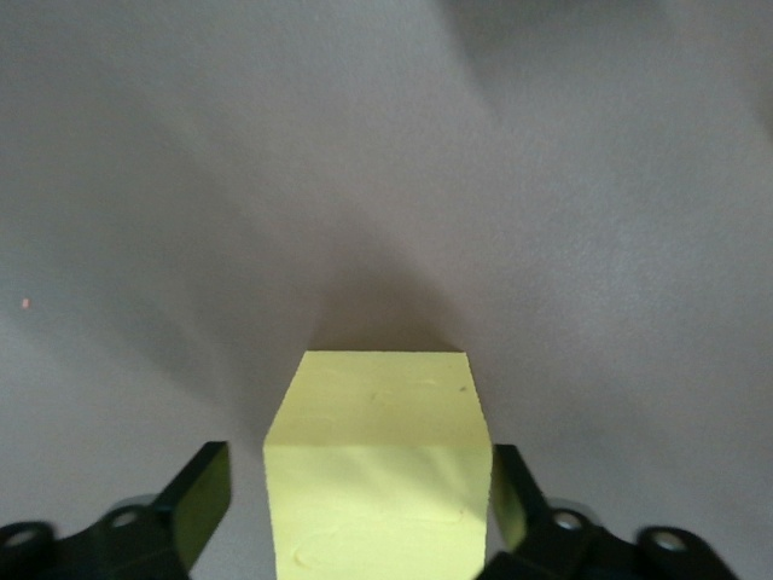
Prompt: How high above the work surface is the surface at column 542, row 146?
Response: 0 mm

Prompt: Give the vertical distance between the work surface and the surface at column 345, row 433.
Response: 53 mm

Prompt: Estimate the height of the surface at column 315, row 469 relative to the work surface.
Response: 59 mm

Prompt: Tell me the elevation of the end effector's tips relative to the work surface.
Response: 27 mm

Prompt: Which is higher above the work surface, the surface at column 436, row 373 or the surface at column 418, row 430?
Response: the surface at column 418, row 430

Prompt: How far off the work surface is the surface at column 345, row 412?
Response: 42 mm

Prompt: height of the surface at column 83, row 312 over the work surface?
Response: 0 mm

